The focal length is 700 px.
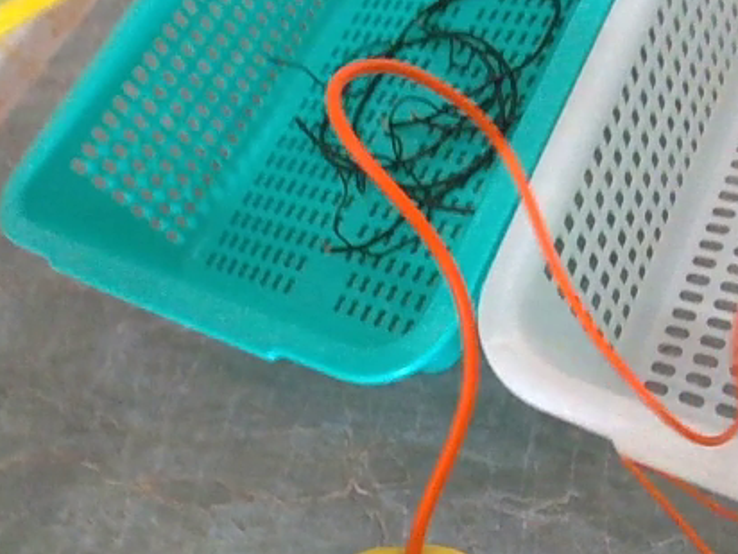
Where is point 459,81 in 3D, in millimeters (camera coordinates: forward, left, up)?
(431, -56, 118)

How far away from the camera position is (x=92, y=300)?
0.467m

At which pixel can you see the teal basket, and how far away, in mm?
(249, 325), 276 mm

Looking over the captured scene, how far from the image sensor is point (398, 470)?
0.335 m

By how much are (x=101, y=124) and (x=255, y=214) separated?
99 millimetres

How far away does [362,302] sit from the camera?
0.383 meters

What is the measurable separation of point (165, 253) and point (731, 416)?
322mm

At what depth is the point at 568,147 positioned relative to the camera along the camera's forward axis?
26.1cm

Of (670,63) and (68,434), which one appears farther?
(68,434)

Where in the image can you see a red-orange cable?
(448, 443)

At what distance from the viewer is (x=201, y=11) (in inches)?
16.88

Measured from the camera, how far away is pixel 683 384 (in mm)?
297

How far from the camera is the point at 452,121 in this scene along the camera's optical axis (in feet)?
1.377

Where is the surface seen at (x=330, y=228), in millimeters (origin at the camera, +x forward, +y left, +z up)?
(415, 22, 28)

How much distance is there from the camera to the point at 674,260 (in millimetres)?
324

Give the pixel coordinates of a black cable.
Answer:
[429,128]

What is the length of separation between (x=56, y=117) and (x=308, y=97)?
15.7 centimetres

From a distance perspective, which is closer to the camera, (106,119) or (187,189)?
(106,119)

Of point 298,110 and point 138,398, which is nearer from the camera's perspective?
point 138,398

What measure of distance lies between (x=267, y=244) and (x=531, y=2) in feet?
0.729
